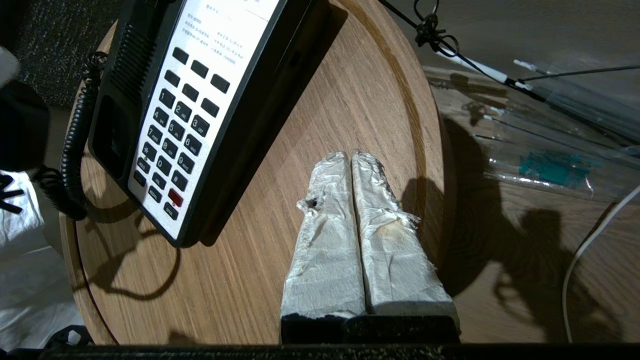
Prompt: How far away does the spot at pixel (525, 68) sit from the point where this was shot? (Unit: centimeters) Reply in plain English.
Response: The camera is separated from the spot at pixel (525, 68) by 50.4cm.

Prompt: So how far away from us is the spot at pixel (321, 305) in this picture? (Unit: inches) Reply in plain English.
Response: The distance between the lens and the spot at pixel (321, 305) is 2.7in.

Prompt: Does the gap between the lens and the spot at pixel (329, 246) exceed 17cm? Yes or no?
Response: no

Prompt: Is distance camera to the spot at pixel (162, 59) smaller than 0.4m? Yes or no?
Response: yes

